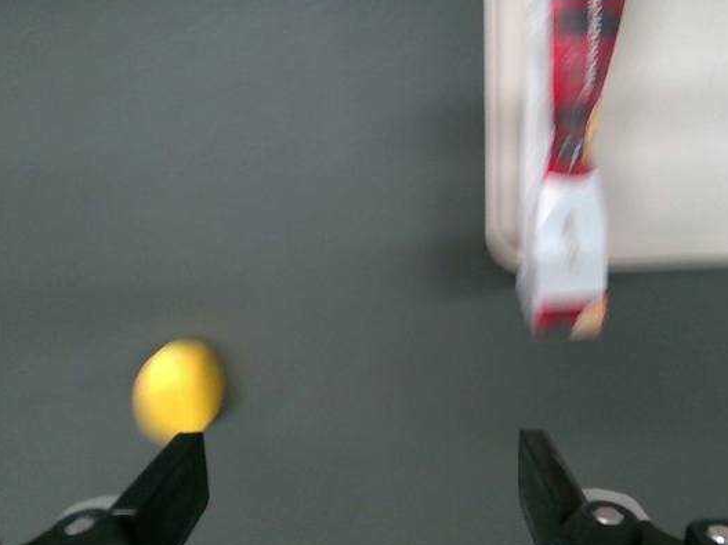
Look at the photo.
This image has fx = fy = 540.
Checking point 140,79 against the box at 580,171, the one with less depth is the box at 580,171.
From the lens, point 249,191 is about fifteen inches away.
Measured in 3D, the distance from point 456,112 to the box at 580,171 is four inches.
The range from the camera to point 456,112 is fourteen inches.
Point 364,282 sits fifteen inches from the camera.
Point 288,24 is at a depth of thirteen inches.
